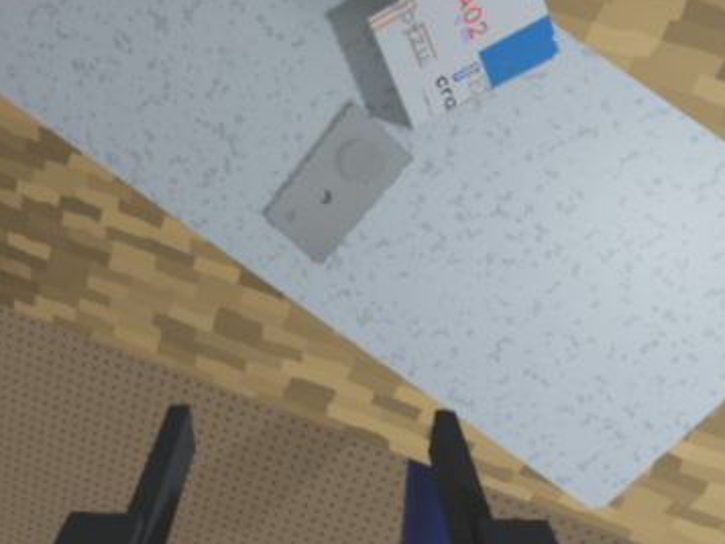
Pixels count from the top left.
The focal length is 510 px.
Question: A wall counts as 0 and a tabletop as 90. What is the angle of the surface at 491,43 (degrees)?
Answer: 90

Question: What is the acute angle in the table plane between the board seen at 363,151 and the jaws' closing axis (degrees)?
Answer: 51

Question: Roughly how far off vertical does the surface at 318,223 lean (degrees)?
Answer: 90

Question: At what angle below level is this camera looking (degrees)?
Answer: 77

